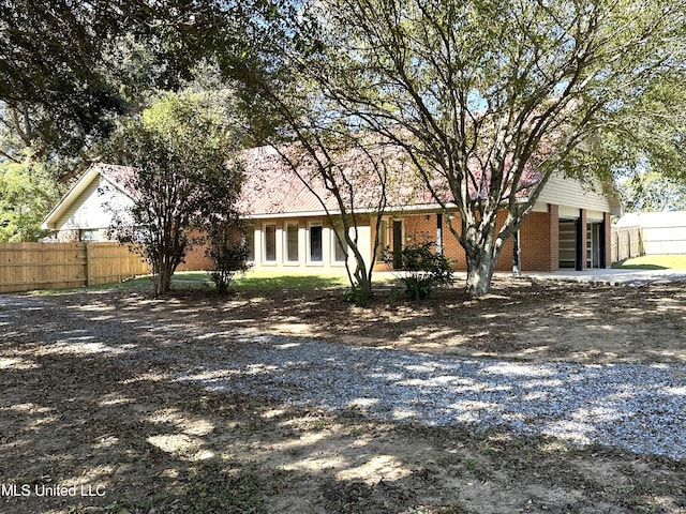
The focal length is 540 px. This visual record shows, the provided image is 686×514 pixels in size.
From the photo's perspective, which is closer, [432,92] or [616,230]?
[432,92]

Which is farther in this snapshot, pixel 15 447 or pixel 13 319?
pixel 13 319

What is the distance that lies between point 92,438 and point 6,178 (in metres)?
22.6

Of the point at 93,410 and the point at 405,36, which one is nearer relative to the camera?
the point at 93,410

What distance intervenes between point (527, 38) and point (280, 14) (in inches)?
213

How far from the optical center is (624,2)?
9258 millimetres

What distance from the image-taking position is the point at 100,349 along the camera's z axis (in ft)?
24.3

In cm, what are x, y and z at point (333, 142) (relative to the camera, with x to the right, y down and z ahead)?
(-21, -258, 1216)

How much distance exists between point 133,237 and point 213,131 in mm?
3533

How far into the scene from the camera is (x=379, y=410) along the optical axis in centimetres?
457

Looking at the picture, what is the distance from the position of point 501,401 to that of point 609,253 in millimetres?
21352

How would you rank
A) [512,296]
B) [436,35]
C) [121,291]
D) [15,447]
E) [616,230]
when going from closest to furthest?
[15,447] → [436,35] → [512,296] → [121,291] → [616,230]

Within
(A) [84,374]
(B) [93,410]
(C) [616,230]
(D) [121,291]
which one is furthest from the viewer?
(C) [616,230]

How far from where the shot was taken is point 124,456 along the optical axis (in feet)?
11.7

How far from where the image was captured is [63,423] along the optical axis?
4281 mm

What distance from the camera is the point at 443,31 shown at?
30.6 ft

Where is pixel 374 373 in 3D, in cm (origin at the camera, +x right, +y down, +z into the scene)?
(35, 127, 588)

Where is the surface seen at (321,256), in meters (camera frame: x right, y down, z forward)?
(-0.94, -0.02, 22.94)

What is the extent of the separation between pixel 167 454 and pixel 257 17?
19.4 feet

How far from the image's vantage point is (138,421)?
14.1ft

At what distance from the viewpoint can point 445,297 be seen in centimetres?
1235

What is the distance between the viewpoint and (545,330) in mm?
8086

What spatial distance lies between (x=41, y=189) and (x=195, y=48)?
68.7 feet
